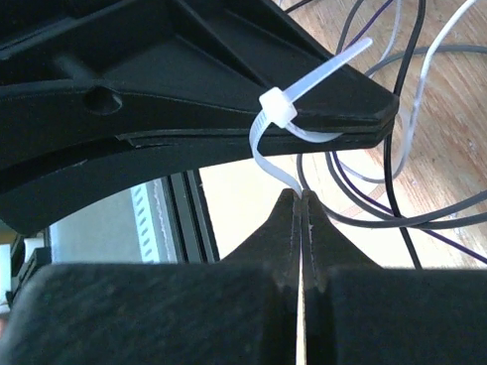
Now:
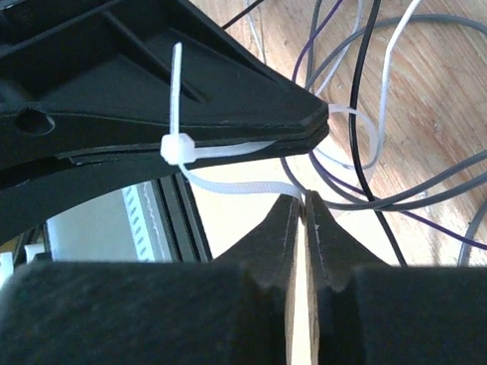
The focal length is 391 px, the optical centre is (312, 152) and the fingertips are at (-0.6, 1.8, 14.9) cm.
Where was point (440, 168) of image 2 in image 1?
[473, 188]
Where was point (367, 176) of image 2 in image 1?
[393, 191]
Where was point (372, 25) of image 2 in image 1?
[416, 39]
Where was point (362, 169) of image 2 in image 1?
[389, 184]
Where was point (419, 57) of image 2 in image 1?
[456, 74]
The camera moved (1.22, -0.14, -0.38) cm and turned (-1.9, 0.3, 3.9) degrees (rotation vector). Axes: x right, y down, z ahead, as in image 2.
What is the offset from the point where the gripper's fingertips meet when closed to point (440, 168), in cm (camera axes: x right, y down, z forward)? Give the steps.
Same point in image 1: (473, 188)
Lens distortion: small
With the camera's turn undone = (473, 188) rotated by (1.9, -0.3, -3.9) degrees = (472, 164)
Disparity in x = 472 - 440 = 32 px
Pixels from centre = 472 - 312 = 160 px
Depth = (focal length * move right - pixels from centre * move ahead) / disparity = (391 * 1.22 - 160 * (-0.38)) / 32 = (477.02 - (-60.8)) / 32 = 537.82 / 32 = 16.8 cm
Right of the camera = (x - centre x) * depth / focal length = (440 - 312) * 16.8 / 391 = 5.5 cm
Down from the camera = (y - centre y) * depth / focal length = (168 - 152) * 16.8 / 391 = 0.7 cm
Offset = (right, down, depth) - fingertips = (5.5, 0.7, 16.8) - (-0.6, 1.8, 14.9) = (6.1, -1.1, 1.9) cm
Would closing now pinch that exact spot? no
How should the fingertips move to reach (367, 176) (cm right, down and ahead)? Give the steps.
Same point in image 1: (393, 191)
Lens distortion: small
With the camera's turn undone = (393, 191) rotated by (1.9, -0.3, -3.9) degrees = (393, 172)
Disparity in x = 393 - 367 = 26 px
Pixels from centre = 393 - 312 = 81 px
Depth = (focal length * move right - pixels from centre * move ahead) / disparity = (391 * 1.22 - 81 * (-0.38)) / 26 = (477.02 - (-30.78)) / 26 = 507.8 / 26 = 19.5 cm
Right of the camera = (x - centre x) * depth / focal length = (367 - 312) * 19.5 / 391 = 2.7 cm
Down from the camera = (y - centre y) * depth / focal length = (176 - 152) * 19.5 / 391 = 1.2 cm
Offset = (right, down, depth) - fingertips = (2.7, 1.2, 19.5) - (-0.6, 1.8, 14.9) = (3.3, -0.6, 4.6) cm
Would closing now pinch that exact spot? no
